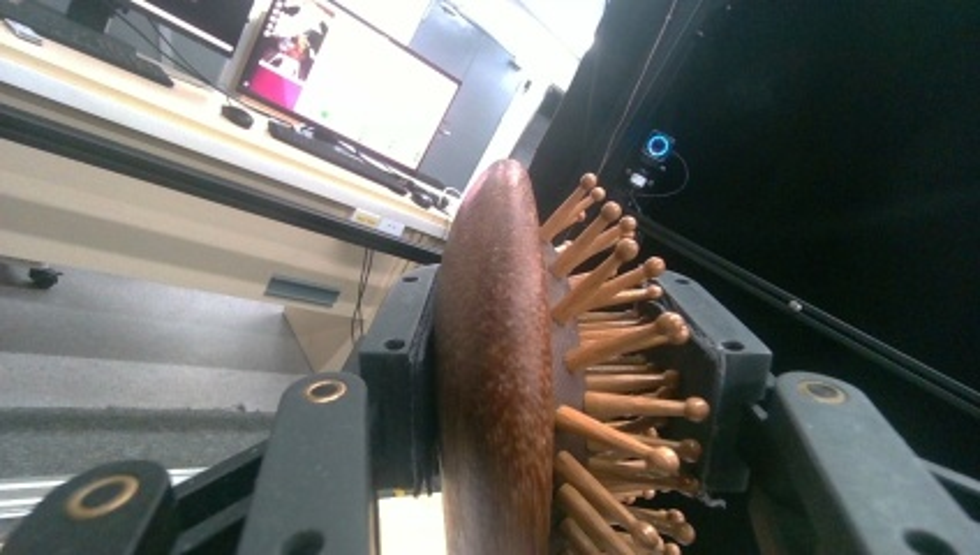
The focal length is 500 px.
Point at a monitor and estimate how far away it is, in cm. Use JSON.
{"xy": [329, 70], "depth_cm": 151.4}
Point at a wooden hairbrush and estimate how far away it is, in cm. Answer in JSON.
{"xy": [569, 433], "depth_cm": 8.3}
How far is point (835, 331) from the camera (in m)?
1.02
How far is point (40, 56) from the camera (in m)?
0.93
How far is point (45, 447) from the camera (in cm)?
105.6
